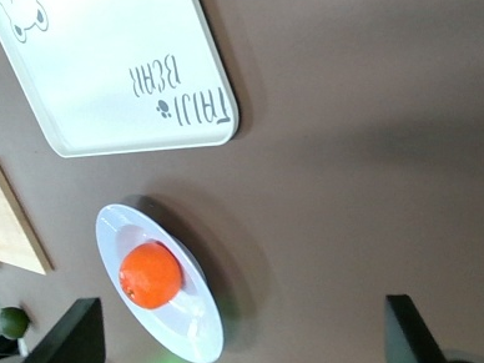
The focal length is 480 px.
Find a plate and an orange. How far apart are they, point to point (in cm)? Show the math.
Plate: pixel (187, 324), depth ~ 58.6 cm
Orange: pixel (151, 276), depth ~ 53.8 cm
Difference in the image plane ~ 8.1 cm
Depth difference = 58.6 - 53.8 = 4.8 cm
Distance = sqrt(difference in the image plane**2 + depth difference**2) = sqrt(8.1**2 + 4.8**2) = 9.4 cm
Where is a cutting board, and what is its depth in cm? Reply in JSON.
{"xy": [15, 245], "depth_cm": 96.7}
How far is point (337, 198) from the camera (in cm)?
37.4
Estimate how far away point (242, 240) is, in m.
0.479
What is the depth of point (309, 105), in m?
0.354
